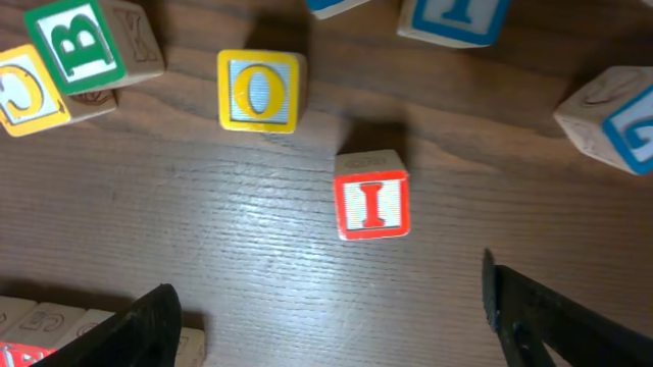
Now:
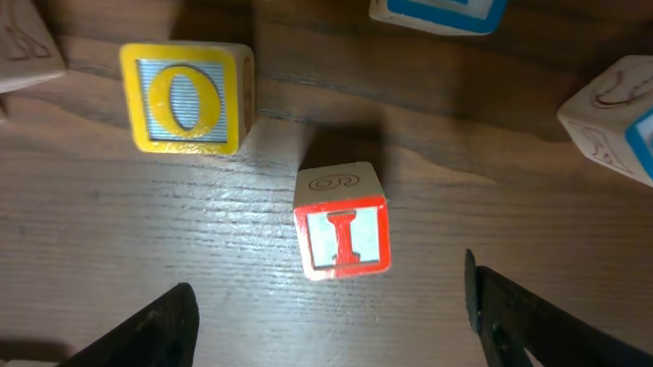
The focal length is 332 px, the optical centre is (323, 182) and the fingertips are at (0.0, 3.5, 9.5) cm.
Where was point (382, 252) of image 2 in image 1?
[402, 219]
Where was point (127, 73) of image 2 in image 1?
[220, 71]
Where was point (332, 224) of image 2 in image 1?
[363, 193]
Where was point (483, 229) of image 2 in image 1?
[490, 214]
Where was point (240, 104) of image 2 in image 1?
[299, 95]
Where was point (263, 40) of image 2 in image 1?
[315, 51]
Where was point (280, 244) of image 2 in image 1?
[316, 218]
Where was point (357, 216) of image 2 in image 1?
[383, 187]
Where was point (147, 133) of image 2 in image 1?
[229, 115]
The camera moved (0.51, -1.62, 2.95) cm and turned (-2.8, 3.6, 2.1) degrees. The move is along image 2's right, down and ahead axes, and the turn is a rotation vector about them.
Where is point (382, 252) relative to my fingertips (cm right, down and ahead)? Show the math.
Same point in image 1: (402, 219)
Lens distortion: small
With the camera's turn undone = (402, 219) rotated by (2.8, -3.6, -2.1) degrees = (381, 200)
Disparity in y = 200 - 252 = -52 px
Pixels from centre = 200 - 182 = 18 px
Depth = (focal length * move down - pixels from centre * move ahead) / disparity = (332 * (-1.62) - 18 * 2.95) / (-52) = (-537.84 - 53.1) / (-52) = -590.94 / (-52) = 11.4 cm
Right of the camera = (x - centre x) * depth / focal length = (382 - 323) * 11.4 / 332 = 2.0 cm
Down from the camera = (y - centre y) * depth / focal length = (252 - 182) * 11.4 / 332 = 2.4 cm
From the fingertips = (right, down, depth) - fingertips = (2.0, 2.4, 11.4) - (0.0, 3.5, 9.5) = (2.0, -1.1, 1.9) cm
Between the fingers? no
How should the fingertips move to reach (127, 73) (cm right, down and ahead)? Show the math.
Same point in image 1: (220, 71)
Lens distortion: small
With the camera's turn undone = (220, 71) rotated by (2.8, -3.6, -2.1) degrees = (190, 54)
Disparity in x = 190 - 127 = 63 px
Pixels from centre = 190 - 323 = -133 px
Depth = (focal length * move right - pixels from centre * move ahead) / disparity = (332 * 0.51 - (-133) * 2.95) / 63 = (169.32 - (-392.35)) / 63 = 561.67 / 63 = 8.9 cm
Right of the camera = (x - centre x) * depth / focal length = (127 - 323) * 8.9 / 332 = -5.3 cm
Down from the camera = (y - centre y) * depth / focal length = (73 - 182) * 8.9 / 332 = -2.9 cm
From the fingertips = (right, down, depth) - fingertips = (-5.3, -2.9, 8.9) - (0.0, 3.5, 9.5) = (-5.3, -6.4, -0.6) cm
Between the fingers? no
